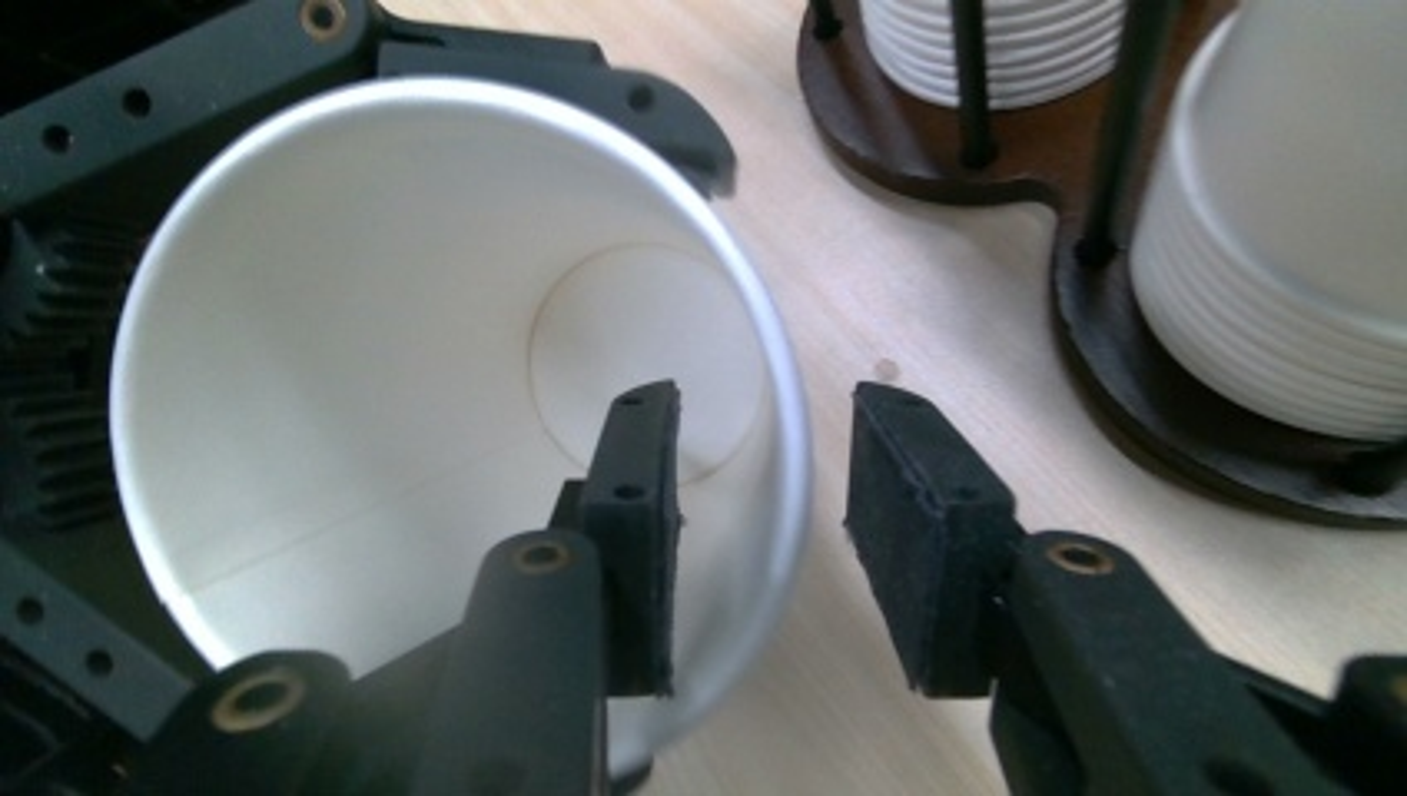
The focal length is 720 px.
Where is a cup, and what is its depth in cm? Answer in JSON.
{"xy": [379, 260], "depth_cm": 9.9}
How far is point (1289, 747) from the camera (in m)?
0.048
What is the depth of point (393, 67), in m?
0.080
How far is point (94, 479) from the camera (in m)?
0.093
